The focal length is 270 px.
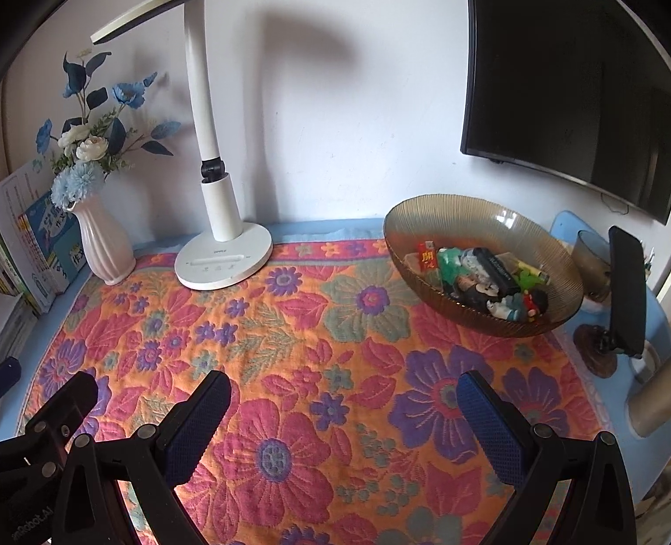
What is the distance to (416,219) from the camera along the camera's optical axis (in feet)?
1.232

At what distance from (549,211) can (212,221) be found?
693 mm

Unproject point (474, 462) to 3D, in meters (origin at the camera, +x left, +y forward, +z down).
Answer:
(-0.112, 0.155, 0.150)

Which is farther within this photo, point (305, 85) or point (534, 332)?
point (305, 85)

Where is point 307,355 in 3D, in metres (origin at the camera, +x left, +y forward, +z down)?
(0.028, 0.251, 0.080)

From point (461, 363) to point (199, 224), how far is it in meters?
0.487

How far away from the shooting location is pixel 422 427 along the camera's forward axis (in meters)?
0.188

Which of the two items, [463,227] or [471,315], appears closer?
[471,315]

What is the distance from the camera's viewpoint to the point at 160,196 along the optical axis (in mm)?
422

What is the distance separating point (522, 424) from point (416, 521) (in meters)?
0.145

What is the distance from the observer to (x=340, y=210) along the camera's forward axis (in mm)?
481

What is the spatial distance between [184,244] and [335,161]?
0.997ft

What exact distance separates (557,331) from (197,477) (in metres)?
0.420

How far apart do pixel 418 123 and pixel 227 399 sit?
0.452 meters

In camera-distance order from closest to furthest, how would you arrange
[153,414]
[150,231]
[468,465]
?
[468,465], [153,414], [150,231]

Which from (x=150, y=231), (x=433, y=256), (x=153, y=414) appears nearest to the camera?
(x=153, y=414)

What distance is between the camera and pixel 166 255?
0.397 m

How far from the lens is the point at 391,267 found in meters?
0.356

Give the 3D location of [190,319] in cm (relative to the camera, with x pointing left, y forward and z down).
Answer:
(17.6, 29.1, 5.4)

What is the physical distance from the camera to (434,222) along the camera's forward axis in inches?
15.35

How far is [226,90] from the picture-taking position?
329mm

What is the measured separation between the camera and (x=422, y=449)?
0.564ft
